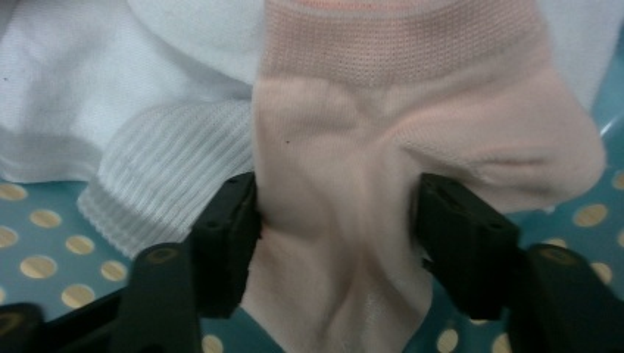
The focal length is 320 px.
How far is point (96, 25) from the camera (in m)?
0.109
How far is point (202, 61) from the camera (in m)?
0.090
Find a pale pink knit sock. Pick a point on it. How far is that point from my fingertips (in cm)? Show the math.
Where the fingertips would meet: pixel (336, 194), depth ≈ 11.2 cm
Pale pink knit sock: pixel (408, 88), depth ≈ 7.8 cm
Forward = object depth − fingertip depth = 7.8 − 11.2 = -3.4 cm
Right of the fingertips ≈ 1.5 cm
Down from the fingertips ≈ -2.8 cm
Distance = √(forward² + right² + down²) = √((-3.4)² + 1.5² + (-2.8)²) = 4.7 cm
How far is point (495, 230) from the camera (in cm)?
6.4
